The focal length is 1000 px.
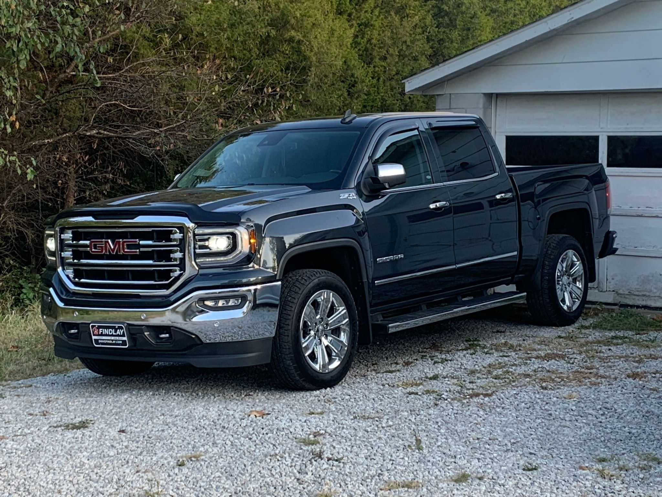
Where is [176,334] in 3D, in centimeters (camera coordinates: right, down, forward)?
(-108, 60, 697)

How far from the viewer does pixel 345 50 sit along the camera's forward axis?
25.5m

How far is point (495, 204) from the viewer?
9227 mm

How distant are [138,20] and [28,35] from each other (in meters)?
3.38

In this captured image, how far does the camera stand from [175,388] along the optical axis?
771cm

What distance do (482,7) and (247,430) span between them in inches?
1488

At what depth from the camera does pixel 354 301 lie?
7777mm

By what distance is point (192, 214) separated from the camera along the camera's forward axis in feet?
22.9

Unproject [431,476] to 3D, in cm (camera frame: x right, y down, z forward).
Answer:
(53, 121, 529)

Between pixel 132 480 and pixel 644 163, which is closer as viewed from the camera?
pixel 132 480

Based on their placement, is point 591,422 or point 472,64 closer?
point 591,422

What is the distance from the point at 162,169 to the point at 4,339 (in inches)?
278

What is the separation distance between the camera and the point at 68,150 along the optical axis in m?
14.5

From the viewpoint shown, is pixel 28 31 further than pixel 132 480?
Yes

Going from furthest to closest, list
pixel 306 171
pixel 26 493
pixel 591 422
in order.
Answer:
pixel 306 171 > pixel 591 422 > pixel 26 493

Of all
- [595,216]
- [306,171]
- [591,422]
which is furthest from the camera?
[595,216]

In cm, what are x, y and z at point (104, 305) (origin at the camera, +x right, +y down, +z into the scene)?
(-163, 41, 721)

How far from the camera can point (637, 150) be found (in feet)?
38.5

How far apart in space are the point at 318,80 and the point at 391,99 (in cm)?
1214

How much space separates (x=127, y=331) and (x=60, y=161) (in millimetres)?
8163

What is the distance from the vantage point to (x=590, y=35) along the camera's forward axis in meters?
11.7

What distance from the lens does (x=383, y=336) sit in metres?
10.1

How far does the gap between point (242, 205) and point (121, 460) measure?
2184mm
